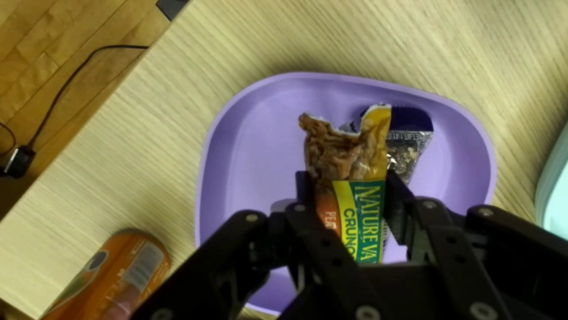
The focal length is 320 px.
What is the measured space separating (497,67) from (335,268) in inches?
7.33

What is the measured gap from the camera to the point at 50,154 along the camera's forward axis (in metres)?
1.06

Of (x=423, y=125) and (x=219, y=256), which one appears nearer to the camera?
(x=219, y=256)

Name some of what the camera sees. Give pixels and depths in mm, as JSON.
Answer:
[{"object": "granola bar", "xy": [350, 190], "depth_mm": 153}, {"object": "purple tray", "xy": [257, 155], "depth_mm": 228}, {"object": "dark packet", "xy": [411, 142], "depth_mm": 199}]

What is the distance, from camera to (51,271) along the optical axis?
0.916 ft

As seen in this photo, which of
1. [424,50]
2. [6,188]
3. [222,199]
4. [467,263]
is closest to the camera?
[467,263]

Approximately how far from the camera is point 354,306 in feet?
0.23

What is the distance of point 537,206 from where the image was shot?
8.51 inches

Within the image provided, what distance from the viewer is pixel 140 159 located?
235 mm

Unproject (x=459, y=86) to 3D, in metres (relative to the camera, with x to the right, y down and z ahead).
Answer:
(0.110, -0.044, 0.206)

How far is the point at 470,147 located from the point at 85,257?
0.30 metres

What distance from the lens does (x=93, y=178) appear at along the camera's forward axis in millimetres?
242

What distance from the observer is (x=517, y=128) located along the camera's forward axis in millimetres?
215

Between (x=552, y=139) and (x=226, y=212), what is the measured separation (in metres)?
0.23

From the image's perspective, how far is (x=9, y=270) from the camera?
11.02 inches

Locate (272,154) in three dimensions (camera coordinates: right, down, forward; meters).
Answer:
(-0.010, -0.002, 0.227)

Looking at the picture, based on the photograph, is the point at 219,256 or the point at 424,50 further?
the point at 424,50
